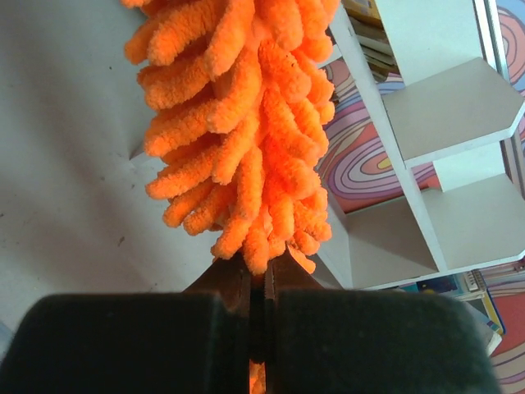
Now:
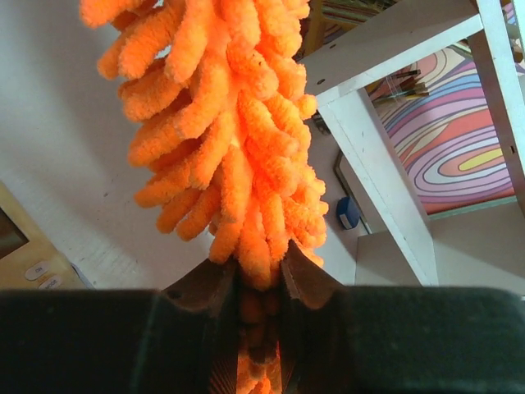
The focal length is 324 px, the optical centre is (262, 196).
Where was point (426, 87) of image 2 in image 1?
[340, 94]
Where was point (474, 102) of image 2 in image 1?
hidden
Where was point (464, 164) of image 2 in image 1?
[382, 163]
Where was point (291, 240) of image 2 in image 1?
moved
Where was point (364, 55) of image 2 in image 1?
hidden
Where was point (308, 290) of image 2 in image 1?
on the gripper
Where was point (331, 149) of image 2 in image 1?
hidden
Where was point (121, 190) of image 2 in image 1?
[22, 211]
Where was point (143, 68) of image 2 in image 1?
moved
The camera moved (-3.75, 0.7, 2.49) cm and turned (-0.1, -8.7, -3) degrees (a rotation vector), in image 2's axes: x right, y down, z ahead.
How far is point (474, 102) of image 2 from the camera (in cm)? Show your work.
In image 1: hidden, so can't triangulate
Depth by eye: about 64.6 cm
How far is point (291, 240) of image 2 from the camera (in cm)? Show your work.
In image 1: it moved, so can't triangulate
Depth by eye: about 12.1 cm
